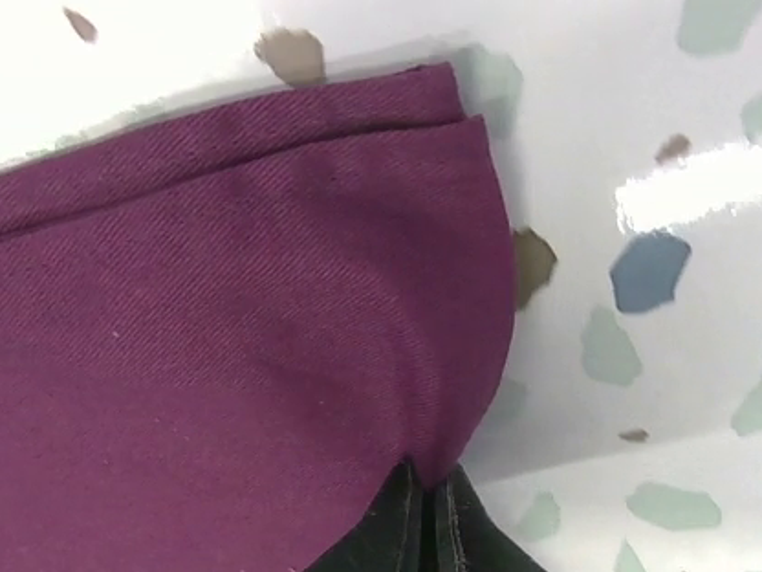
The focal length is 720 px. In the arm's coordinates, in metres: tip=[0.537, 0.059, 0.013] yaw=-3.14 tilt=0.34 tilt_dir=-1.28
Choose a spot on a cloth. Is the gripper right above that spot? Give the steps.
Cloth: pixel (141, 360)
Going straight down, the gripper lands at: (429, 475)
Offset right in the image ≈ -0.052 m
Offset up in the image ≈ 0.028 m
Image right, in the arm's axes = (cos(yaw), sin(yaw)) = (cos(-3.14), sin(-3.14)) = (-1.000, -0.002)
Image up, in the arm's axes = (-sin(yaw), cos(yaw)) = (0.002, -1.000)
Move = offset right · image right + offset up · image up = -0.052 · (-1.000, -0.002) + 0.028 · (0.002, -1.000) = (0.052, -0.028) m
Goal = tip + move = (0.537, 0.059) + (0.052, -0.028) = (0.589, 0.031) m
Distance to move = √(0.052² + (-0.028)²) = 0.059 m
Lined up (within 0.02 m)? 0.059 ≥ 0.02, so no
